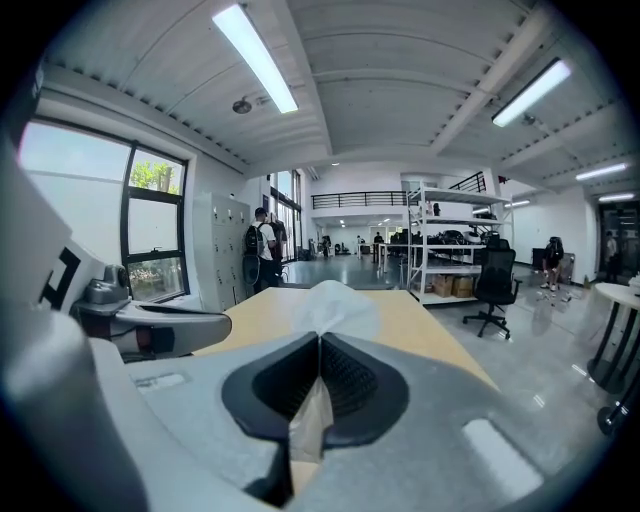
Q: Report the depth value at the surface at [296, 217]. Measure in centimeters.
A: 512.5
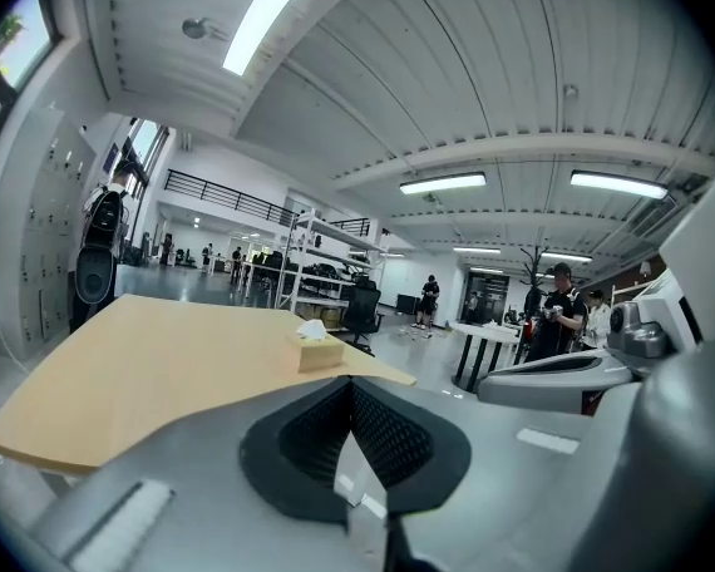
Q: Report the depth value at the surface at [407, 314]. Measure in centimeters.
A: 559.5
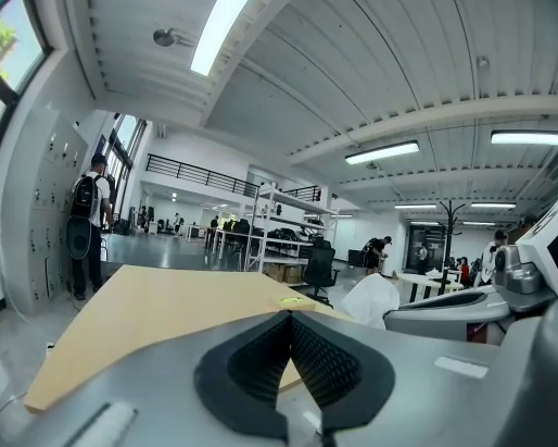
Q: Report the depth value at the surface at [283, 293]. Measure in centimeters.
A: 92.8
